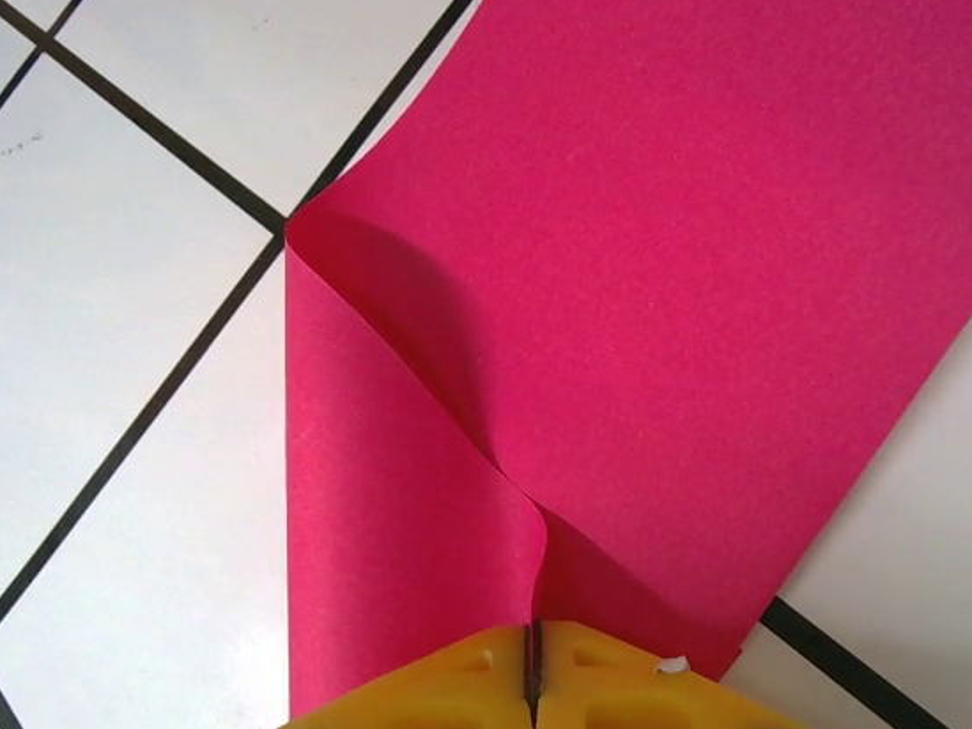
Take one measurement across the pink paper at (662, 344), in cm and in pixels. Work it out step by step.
Real span ≈ 9.8 cm
Edge pixels: (289, 344), (948, 344)
Apparent span = 948 − 289 = 659 px
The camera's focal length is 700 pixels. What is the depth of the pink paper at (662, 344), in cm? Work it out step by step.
Distance from the camera = focal length × real span ÷ apparent span = 700 × 9.8 ÷ 659 = 10.4 cm
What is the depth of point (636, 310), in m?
0.10
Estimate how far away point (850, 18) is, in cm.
10.2
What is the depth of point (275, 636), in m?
0.11
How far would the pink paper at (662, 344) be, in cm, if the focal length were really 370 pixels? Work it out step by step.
Distance from the camera = focal length × real span ÷ apparent span = 370 × 9.8 ÷ 659 = 5.5 cm
